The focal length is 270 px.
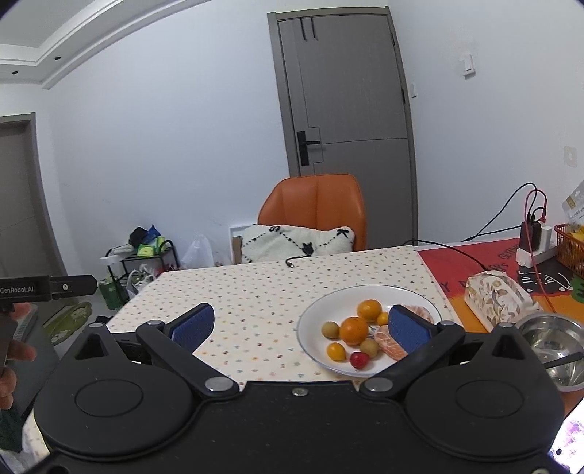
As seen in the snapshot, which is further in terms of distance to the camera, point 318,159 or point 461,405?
point 318,159

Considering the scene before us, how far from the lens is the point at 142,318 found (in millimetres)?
515

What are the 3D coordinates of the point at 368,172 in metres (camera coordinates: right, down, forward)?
(0.478, -0.480, 1.837)

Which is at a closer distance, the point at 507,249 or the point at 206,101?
the point at 507,249

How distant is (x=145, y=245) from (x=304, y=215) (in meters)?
1.417

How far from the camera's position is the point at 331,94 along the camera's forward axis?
166.6cm

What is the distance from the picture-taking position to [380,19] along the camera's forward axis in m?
1.437

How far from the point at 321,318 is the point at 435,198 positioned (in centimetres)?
142.2

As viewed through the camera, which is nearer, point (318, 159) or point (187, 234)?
point (318, 159)

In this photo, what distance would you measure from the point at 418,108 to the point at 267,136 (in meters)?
1.048

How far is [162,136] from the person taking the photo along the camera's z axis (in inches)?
70.74

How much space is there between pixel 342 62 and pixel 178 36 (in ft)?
4.261

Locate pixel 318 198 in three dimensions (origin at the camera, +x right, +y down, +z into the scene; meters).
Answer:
(0.077, -0.180, 1.161)

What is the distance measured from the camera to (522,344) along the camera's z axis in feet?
0.201

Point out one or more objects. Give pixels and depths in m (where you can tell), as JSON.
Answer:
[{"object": "steel bowl", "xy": [554, 346]}, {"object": "white plate", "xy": [313, 317], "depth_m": 0.419}, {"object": "orange chair", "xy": [317, 208], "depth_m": 1.163}, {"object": "white cushion", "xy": [295, 242], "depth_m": 1.067}, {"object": "red fruit", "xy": [360, 360], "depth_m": 0.320}]

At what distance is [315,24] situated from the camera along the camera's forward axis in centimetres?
148.7

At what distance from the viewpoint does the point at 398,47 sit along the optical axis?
1.506m

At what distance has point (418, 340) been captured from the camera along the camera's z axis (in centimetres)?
9.8
